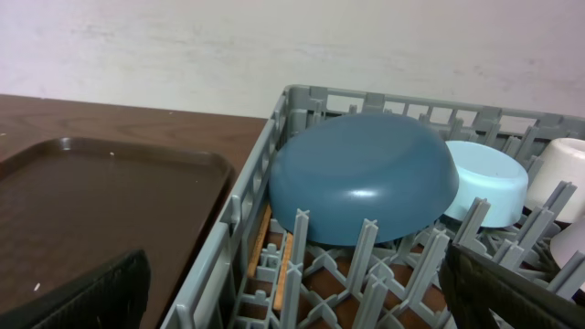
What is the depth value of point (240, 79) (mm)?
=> 580 millimeters from the camera.
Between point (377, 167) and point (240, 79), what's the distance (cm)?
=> That's roughly 40.3 centimeters.
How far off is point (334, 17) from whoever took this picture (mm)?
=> Somewhere near 518 millimeters.
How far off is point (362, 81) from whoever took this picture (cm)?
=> Roughly 57.0 centimeters.
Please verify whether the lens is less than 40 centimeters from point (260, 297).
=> Yes.
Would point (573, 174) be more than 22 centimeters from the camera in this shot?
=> Yes.
